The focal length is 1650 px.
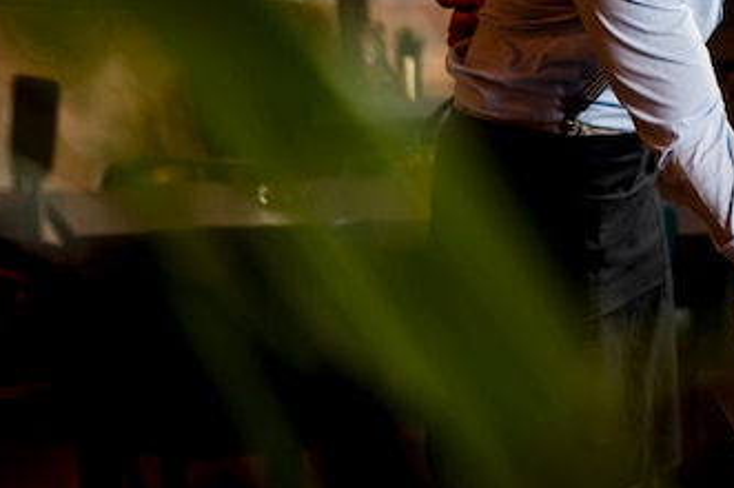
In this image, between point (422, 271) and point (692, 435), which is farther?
point (692, 435)

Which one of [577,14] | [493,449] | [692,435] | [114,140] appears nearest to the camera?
[114,140]

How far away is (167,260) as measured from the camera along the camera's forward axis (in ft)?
0.81

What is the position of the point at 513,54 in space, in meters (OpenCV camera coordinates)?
(0.18, -0.24, 2.06)

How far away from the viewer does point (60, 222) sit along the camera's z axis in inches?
80.0

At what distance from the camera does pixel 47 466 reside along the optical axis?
164 inches

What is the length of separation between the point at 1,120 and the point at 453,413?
188mm

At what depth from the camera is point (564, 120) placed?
6.72 ft

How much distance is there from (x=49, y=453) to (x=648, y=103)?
9.40 ft

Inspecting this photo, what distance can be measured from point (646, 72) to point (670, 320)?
2.18ft

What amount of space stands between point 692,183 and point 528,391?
139cm

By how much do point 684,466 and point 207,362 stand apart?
3.61m

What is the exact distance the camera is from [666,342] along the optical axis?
230 cm

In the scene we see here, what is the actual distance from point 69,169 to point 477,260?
6 centimetres

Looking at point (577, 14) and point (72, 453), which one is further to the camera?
point (72, 453)

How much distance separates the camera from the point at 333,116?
0.68ft

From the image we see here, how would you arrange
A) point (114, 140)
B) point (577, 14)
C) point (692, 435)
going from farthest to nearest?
1. point (692, 435)
2. point (577, 14)
3. point (114, 140)

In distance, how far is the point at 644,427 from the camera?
2255 millimetres

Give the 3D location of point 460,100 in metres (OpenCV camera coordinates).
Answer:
(0.12, -0.19, 2.18)

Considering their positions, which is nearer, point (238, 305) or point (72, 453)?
point (238, 305)

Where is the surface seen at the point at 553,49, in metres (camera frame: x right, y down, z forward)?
(0.23, -0.24, 2.00)

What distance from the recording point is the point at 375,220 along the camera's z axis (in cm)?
38

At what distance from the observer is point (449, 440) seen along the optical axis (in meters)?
0.27
